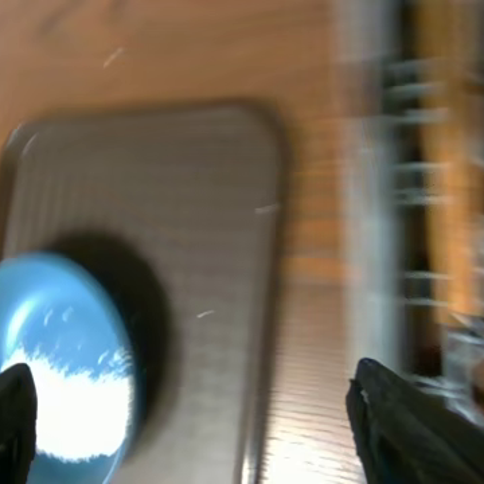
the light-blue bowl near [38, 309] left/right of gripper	left
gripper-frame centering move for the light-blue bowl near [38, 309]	left by 13.7 cm, then down by 15.2 cm
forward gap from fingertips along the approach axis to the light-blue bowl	26.3 cm
